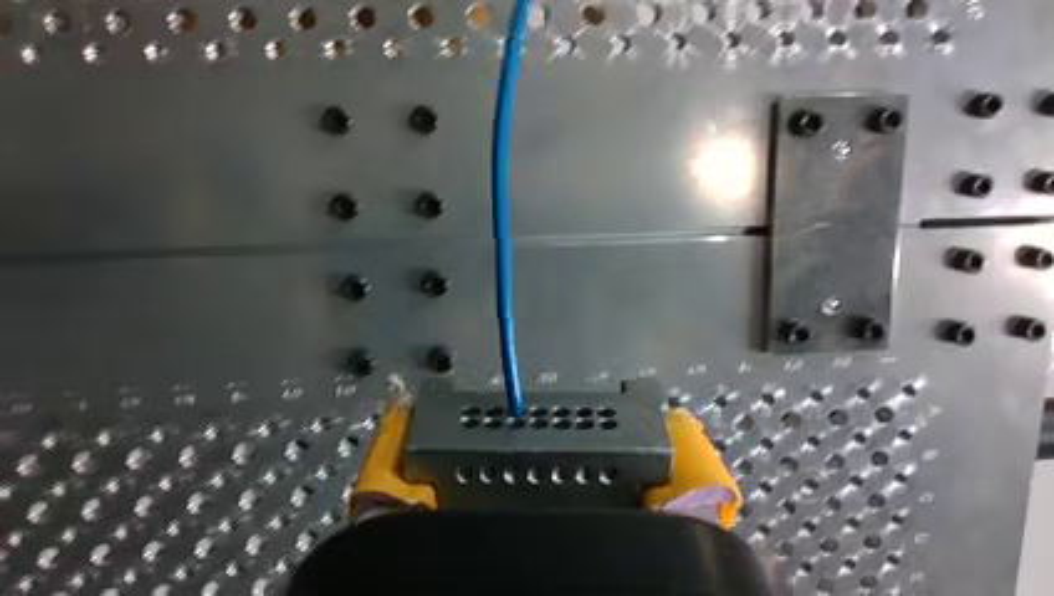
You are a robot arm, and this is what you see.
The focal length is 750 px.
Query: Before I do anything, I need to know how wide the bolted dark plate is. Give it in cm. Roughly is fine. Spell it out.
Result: five centimetres
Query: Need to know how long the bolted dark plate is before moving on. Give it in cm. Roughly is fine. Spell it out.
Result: ten centimetres
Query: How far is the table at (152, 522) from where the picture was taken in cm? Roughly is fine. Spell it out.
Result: thirty centimetres
